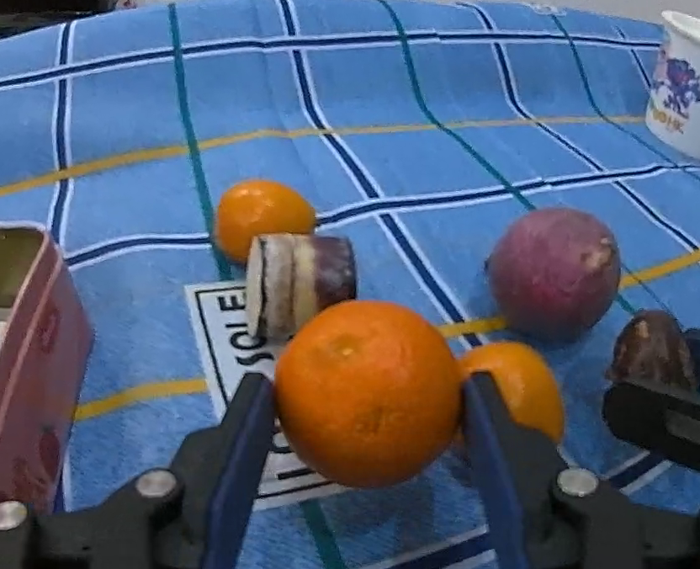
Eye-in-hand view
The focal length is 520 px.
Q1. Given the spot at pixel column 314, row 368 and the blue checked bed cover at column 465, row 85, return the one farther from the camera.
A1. the blue checked bed cover at column 465, row 85

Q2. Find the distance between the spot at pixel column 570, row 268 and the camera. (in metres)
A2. 0.159 m

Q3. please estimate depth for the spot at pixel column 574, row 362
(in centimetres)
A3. 17.9 cm

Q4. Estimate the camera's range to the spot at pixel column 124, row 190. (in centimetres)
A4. 24.4 cm

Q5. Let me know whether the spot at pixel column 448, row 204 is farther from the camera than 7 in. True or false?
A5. true

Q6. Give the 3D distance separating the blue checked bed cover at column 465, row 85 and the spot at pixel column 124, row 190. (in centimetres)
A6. 24.0 cm

